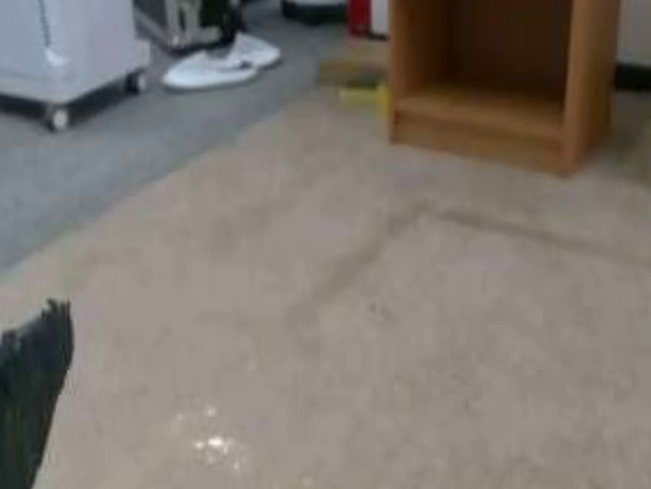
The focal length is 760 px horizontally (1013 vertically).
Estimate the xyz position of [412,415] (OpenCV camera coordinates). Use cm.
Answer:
(10.7, 16.0, 92.9)

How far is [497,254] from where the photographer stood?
4.080ft

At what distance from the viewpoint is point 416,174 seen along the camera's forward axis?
59.59 inches

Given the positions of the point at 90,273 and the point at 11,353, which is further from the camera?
the point at 90,273

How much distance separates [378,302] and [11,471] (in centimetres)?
104.6

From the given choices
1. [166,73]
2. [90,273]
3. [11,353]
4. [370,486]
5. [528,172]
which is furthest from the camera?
[166,73]

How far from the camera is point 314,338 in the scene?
1078 mm

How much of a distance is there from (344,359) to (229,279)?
0.924 feet

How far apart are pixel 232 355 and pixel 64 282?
0.37 m

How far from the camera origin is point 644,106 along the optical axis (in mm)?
1743

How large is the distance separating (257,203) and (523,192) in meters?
0.50

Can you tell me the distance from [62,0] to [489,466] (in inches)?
55.82

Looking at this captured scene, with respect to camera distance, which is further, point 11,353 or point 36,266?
point 36,266

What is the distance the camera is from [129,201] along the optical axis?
151.2 cm

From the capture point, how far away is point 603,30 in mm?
1525

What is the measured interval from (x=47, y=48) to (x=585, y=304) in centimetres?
133.1

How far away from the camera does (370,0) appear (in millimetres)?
2338

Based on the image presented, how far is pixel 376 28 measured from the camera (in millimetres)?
2200

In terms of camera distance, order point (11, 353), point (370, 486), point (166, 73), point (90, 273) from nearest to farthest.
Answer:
point (11, 353)
point (370, 486)
point (90, 273)
point (166, 73)

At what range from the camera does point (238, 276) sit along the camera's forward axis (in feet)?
4.07

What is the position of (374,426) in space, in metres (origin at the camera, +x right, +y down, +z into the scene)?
(0.060, 0.168, 0.916)

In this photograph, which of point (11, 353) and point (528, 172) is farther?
point (528, 172)

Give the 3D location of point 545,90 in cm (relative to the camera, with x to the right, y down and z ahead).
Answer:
(46.6, -24.3, 163.7)
